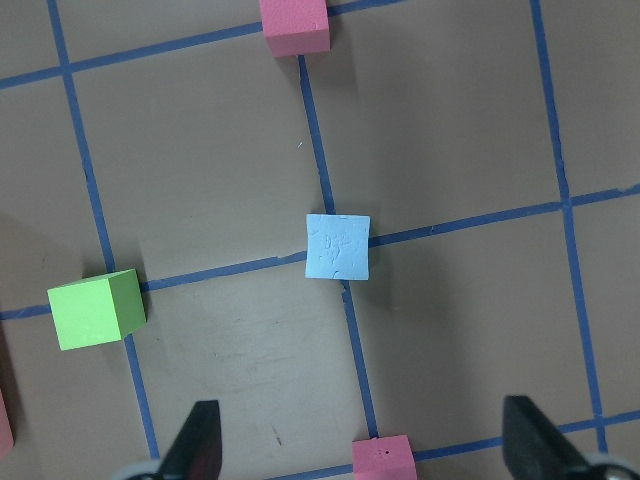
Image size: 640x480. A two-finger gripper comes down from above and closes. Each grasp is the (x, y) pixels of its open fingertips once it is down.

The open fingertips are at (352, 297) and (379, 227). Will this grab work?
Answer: No

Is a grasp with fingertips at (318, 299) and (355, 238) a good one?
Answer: No

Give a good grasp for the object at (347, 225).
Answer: [[299, 244], [376, 246]]

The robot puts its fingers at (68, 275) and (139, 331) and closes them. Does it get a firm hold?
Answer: Yes

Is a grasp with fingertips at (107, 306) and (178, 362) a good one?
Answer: No

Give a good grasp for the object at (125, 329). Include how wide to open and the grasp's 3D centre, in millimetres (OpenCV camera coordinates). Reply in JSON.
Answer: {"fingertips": [[80, 273], [118, 342]], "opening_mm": 80, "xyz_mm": [-223, 66, 464]}

